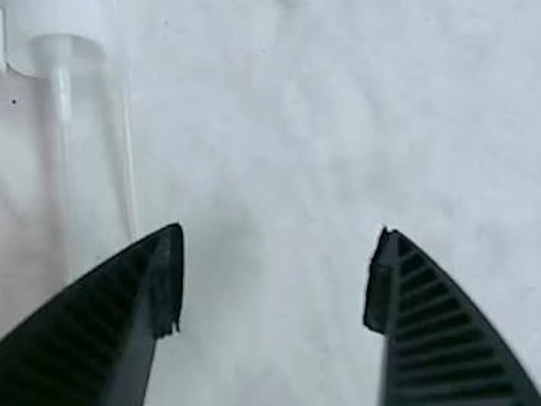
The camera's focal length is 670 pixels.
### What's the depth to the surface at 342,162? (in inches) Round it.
7 inches

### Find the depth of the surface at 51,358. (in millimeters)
98 millimeters

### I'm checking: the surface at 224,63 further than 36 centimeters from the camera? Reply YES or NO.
NO

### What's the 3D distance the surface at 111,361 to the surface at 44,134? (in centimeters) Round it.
9 centimeters

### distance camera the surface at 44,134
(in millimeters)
171 millimeters

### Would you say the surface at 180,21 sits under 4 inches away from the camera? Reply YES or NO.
NO

